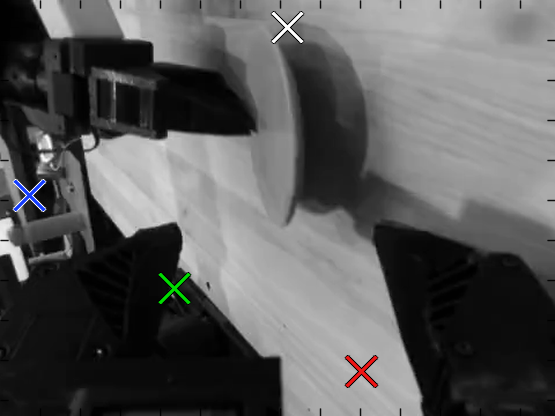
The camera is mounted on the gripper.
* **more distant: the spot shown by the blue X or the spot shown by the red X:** the spot shown by the blue X
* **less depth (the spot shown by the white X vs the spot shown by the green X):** the spot shown by the white X
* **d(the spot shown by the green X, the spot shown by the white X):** 372 mm
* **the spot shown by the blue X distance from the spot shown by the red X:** 2255 mm
